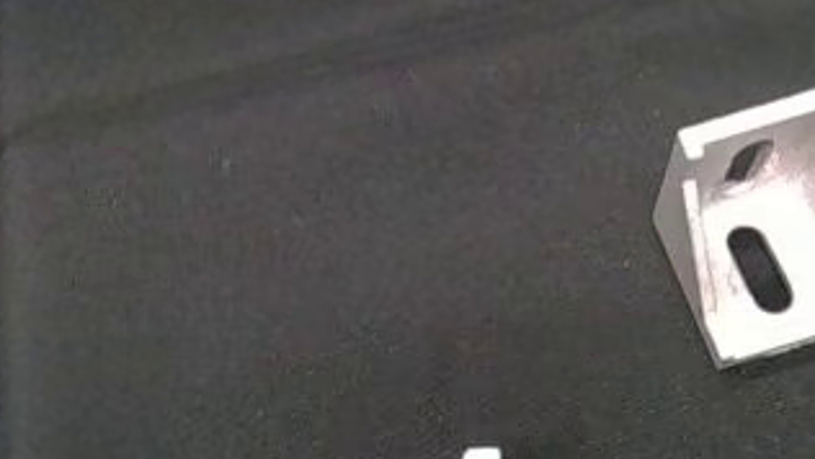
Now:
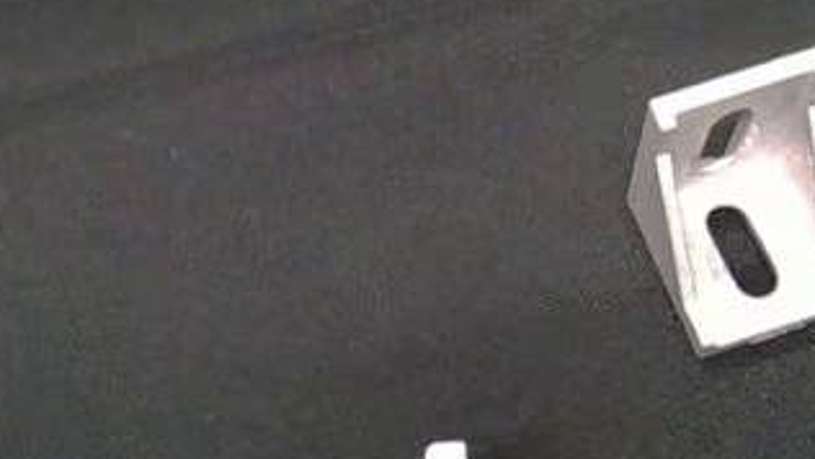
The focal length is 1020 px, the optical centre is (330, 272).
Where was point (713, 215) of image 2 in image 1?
[733, 235]
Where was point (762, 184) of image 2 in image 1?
[780, 208]
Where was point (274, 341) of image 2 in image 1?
[319, 345]
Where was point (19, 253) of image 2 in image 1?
[78, 257]
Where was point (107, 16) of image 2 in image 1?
[160, 32]
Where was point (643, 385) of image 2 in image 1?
[664, 393]
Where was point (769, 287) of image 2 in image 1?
[785, 303]
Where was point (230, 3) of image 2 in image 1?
[278, 22]
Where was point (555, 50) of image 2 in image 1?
[586, 73]
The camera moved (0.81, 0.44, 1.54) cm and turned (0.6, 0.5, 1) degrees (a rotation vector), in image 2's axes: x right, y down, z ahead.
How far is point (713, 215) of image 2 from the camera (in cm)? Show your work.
Match in image 1: (733, 235)
Lens distortion: small
Without the rotation = (733, 235) rotated by (-0.6, -0.5, -1) degrees = (722, 239)
Shift in y = 239 - 215 = 24 px
Pixels from centre = 239 - 272 = -33 px
Depth = (focal length × move down - pixels from centre × move ahead) / shift = (1020 × 0.44 - (-33) × 1.54) / 24 = (448.8 - (-50.82)) / 24 = 499.62 / 24 = 20.8 cm
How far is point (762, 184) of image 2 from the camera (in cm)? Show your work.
Match in image 1: (780, 208)
Lens distortion: small
Without the rotation = (780, 208) rotated by (-0.6, -0.5, -1) degrees = (768, 211)
Shift in y = 211 - 184 = 27 px
Pixels from centre = 211 - 272 = -61 px
Depth = (focal length × move down - pixels from centre × move ahead) / shift = (1020 × 0.44 - (-61) × 1.54) / 27 = (448.8 - (-93.94)) / 27 = 542.74 / 27 = 20.1 cm
